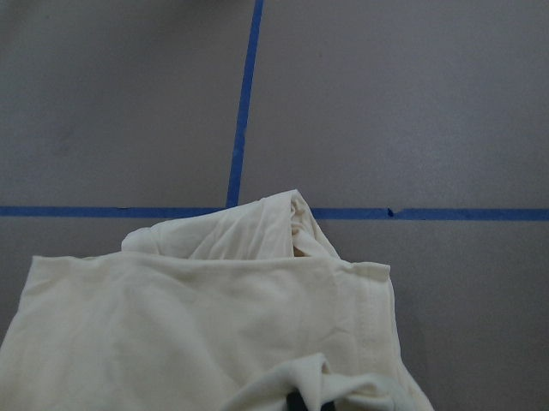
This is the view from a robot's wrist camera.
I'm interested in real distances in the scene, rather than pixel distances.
The distance of the spot at x=194, y=312 from the spot at x=231, y=386 is about 5.6 cm.
The distance of the spot at x=414, y=28 from the spot at x=288, y=237 is about 27.6 cm.
The distance of the spot at x=164, y=115 from the spot at x=319, y=134 is about 15.5 cm.
In this photo, of the spot at x=288, y=237 and the spot at x=319, y=134, the more distant one is the spot at x=319, y=134.
Measured from the camera, the spot at x=194, y=312 is 27.7 cm away.
